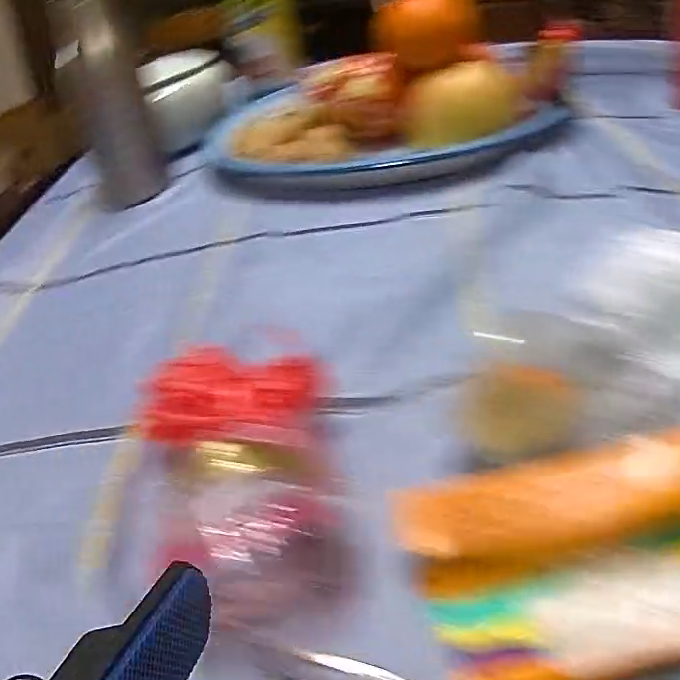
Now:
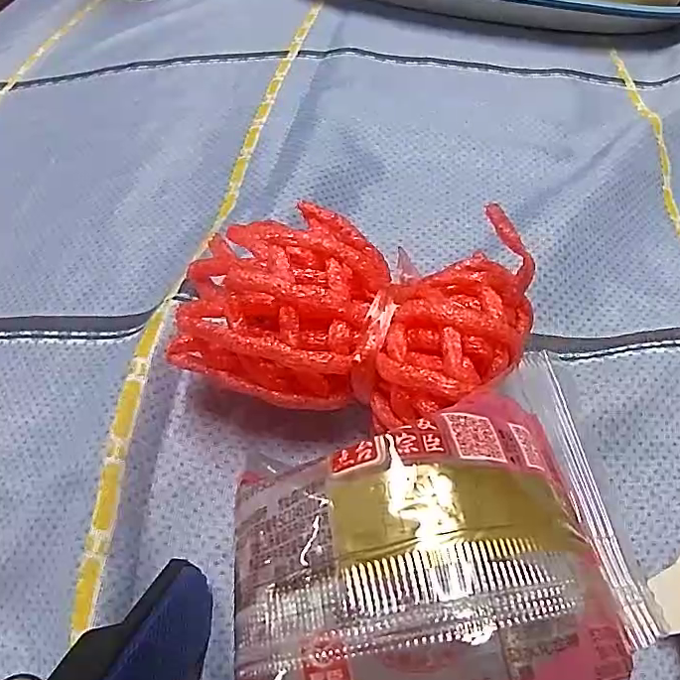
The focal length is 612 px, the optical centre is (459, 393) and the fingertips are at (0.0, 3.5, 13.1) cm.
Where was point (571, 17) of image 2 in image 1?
[420, 168]
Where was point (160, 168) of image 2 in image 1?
[141, 337]
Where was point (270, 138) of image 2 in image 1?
[211, 308]
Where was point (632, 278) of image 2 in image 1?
[435, 352]
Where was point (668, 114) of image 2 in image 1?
[487, 227]
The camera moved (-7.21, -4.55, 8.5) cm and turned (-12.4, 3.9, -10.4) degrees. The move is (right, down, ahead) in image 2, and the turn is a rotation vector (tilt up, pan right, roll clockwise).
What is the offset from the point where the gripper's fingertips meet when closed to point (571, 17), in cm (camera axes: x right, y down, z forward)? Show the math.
Same point in image 1: (420, 168)
Lens distortion: too large to triangulate
Depth by eye ≈ 26.4 cm
Right of the camera ≈ 5.6 cm
Down from the camera ≈ -19.0 cm
From the fingertips = (right, down, depth) - fingertips = (5.6, -19.0, 26.4) - (0.0, 3.5, 13.1) = (5.6, -22.5, 13.3) cm
Is that point where the fingertips would close? no
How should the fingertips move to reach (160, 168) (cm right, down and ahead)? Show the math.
Same point in image 1: (141, 337)
Lens distortion: too large to triangulate
Depth by eye ≈ 18.5 cm
Right of the camera ≈ -10.4 cm
Down from the camera ≈ -7.9 cm
From the fingertips = (right, down, depth) - fingertips = (-10.4, -7.9, 18.5) - (0.0, 3.5, 13.1) = (-10.4, -11.4, 5.4) cm
Is that point where the fingertips would close? no
